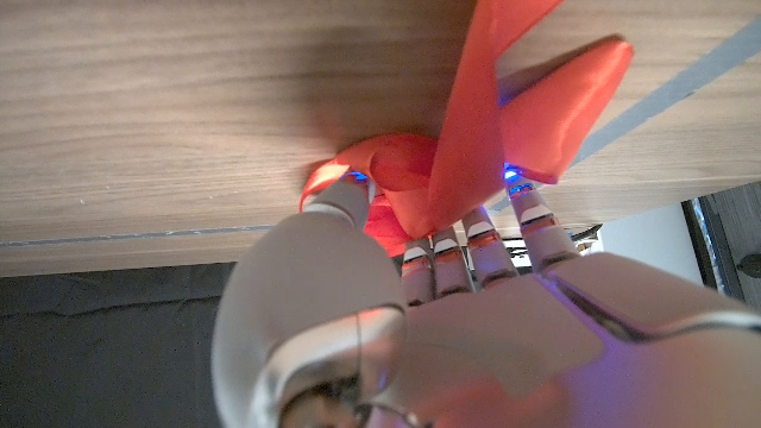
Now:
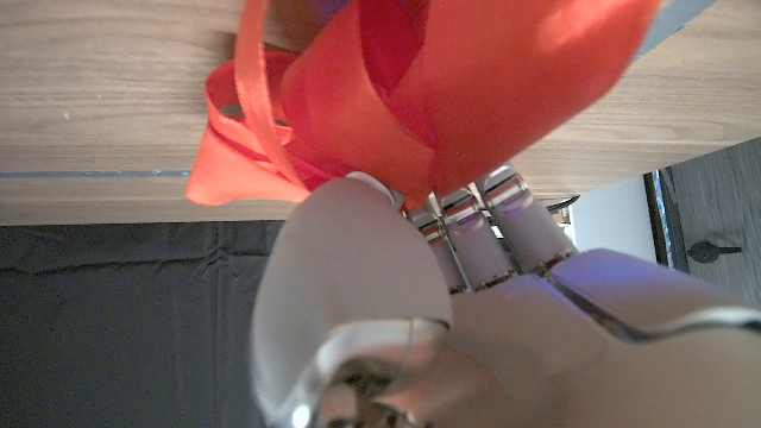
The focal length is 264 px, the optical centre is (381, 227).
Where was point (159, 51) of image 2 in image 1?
[155, 154]
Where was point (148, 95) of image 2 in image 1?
[151, 183]
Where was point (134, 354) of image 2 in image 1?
[158, 394]
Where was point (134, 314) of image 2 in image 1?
[158, 353]
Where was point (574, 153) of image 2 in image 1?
[590, 194]
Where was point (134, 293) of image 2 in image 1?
[158, 332]
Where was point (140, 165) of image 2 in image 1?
[155, 229]
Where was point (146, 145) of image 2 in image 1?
[157, 215]
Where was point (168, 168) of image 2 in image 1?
[180, 229]
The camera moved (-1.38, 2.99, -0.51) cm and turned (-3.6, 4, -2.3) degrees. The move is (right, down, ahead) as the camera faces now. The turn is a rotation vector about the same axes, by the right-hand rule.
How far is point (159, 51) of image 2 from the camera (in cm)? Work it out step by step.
In image 1: (155, 154)
Lens distortion: small, but non-square pixels can throw off triangulation
Depth by eye: about 12.1 cm
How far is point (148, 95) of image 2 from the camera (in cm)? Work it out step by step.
In image 1: (151, 183)
Lens distortion: small, but non-square pixels can throw off triangulation
Depth by eye: about 15.1 cm
